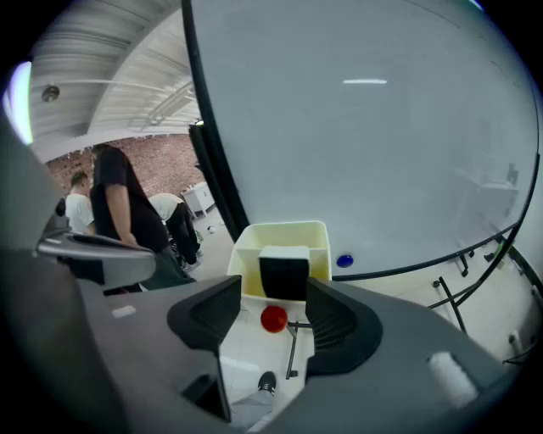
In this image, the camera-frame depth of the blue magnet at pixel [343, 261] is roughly 19.2 cm.
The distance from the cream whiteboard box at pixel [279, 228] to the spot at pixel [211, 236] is 240.7 cm.
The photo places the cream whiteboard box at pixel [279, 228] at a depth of 17.9 cm.
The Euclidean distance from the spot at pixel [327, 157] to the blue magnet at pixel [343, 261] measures 16.7 cm.
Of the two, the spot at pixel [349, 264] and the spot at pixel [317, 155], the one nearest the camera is the spot at pixel [317, 155].
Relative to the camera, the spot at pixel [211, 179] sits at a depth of 16.7 cm.
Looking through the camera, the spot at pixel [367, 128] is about 9.8 cm away.
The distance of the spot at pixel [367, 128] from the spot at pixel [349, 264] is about 20.0 cm.
